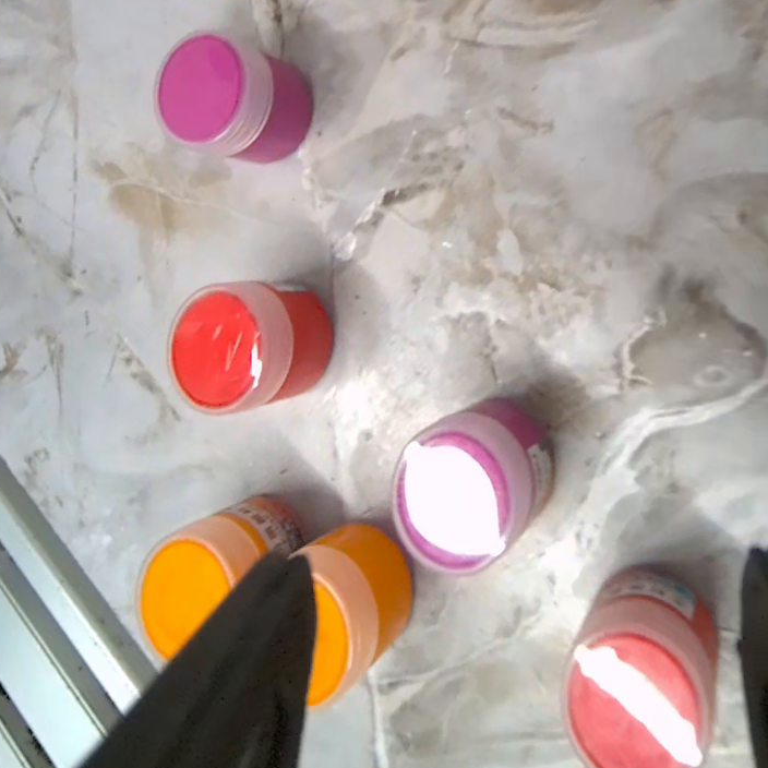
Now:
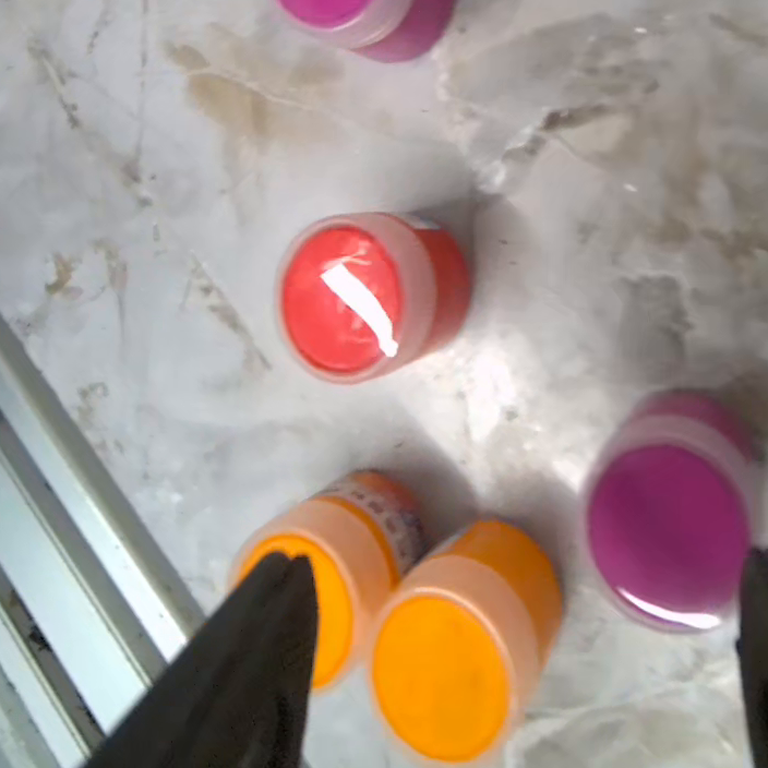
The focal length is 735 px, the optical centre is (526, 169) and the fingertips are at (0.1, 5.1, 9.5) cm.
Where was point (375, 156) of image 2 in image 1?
[257, 238]
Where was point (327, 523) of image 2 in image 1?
[219, 533]
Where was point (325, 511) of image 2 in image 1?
[218, 524]
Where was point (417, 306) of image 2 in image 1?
[276, 349]
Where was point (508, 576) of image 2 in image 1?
[360, 562]
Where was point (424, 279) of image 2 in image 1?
[282, 329]
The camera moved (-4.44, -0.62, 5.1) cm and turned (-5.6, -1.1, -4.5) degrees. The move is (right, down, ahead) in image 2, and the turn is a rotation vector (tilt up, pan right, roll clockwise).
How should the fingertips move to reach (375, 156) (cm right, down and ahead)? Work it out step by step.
In image 1: (257, 238)
Lens distortion: small
Corrected for the turn = (257, 238) rotated by (5.6, 1.1, 4.5) degrees = (272, 145)
Shift in x = 272 − 375 = -103 px
Pixels from centre = 272 − 526 = -254 px
Depth = (focal length × move right − pixels from centre × move ahead) / shift = (735 × (-4.44) − (-254) × 5.1) / (-103) = (-3263.4 − (-1295.4)) / (-103) = -1968 / (-103) = 19.1 cm
Right of the camera = (x − centre x) × depth / focal length = (375 − 526) × 19.1 / 735 = -3.9 cm
Down from the camera = (y − centre y) × depth / focal length = (156 − 169) × 19.1 / 735 = -0.3 cm
From the fingertips = (right, down, depth) − fingertips = (-3.9, -0.3, 19.1) − (0.1, 5.1, 9.5) = (-4.0, -5.4, 9.6) cm
Is that point where the fingertips would close? no
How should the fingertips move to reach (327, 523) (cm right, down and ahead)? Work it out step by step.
In image 1: (219, 533)
Lens distortion: small
Corrected for the turn = (219, 533) rotated by (5.6, 1.1, 4.5) degrees = (224, 422)
Shift in x = 224 − 327 = -103 px
Pixels from centre = 224 − 526 = -302 px
Depth = (focal length × move right − pixels from centre × move ahead) / shift = (735 × (-4.44) − (-302) × 5.1) / (-103) = (-3263.4 − (-1540.2)) / (-103) = -1723.2 / (-103) = 16.7 cm
Right of the camera ≈ -4.5 cm
Down from the camera ≈ 7.5 cm
From the fingertips = (right, down, depth) − fingertips = (-4.5, 7.5, 16.7) − (0.1, 5.1, 9.5) = (-4.6, 2.4, 7.2) cm
Is that point where the fingertips would close? no
